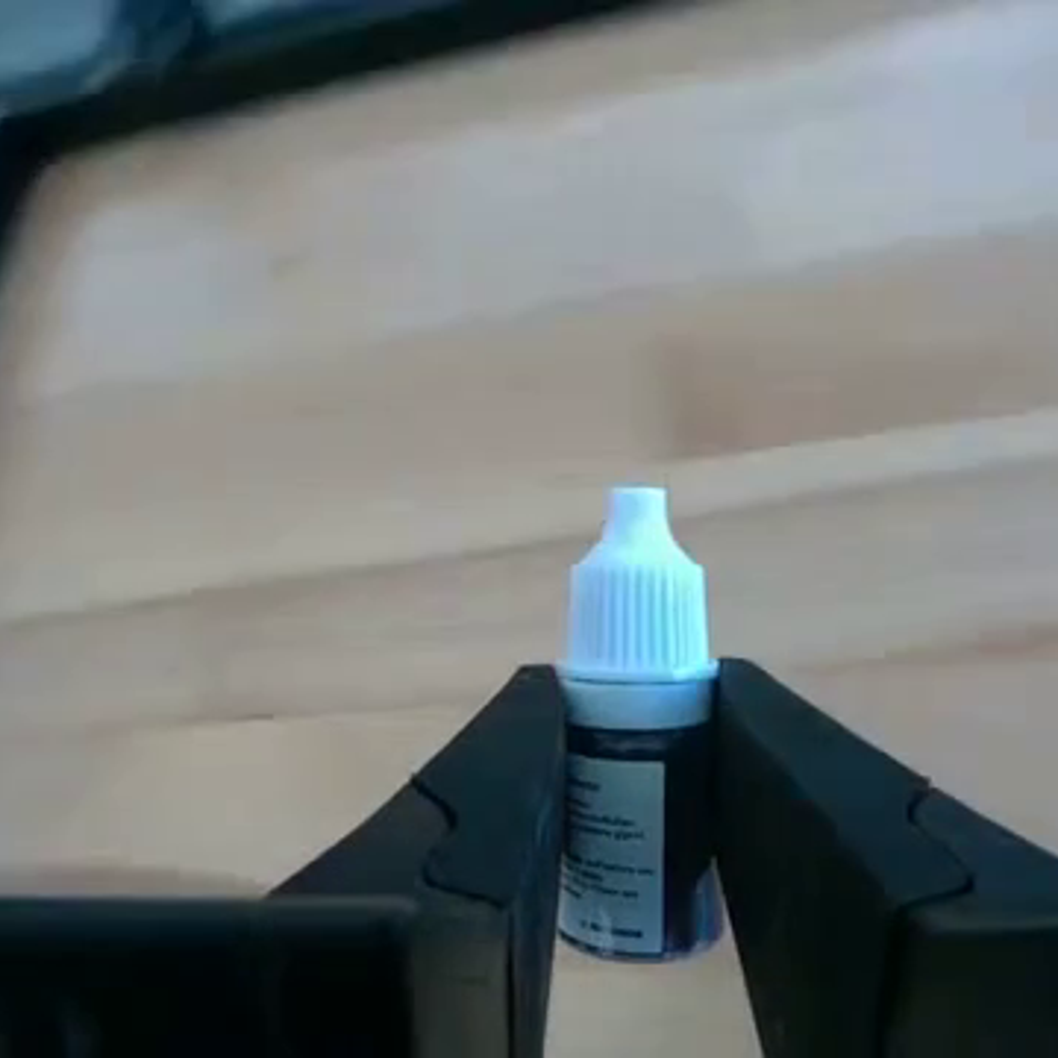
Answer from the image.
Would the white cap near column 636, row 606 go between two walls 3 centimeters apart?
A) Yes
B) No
A) Yes

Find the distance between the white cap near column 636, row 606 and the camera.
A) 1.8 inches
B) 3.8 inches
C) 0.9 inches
B) 3.8 inches

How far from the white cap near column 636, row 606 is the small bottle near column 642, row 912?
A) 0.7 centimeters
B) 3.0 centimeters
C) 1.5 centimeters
B) 3.0 centimeters

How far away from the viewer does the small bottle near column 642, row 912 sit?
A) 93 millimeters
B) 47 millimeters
A) 93 millimeters

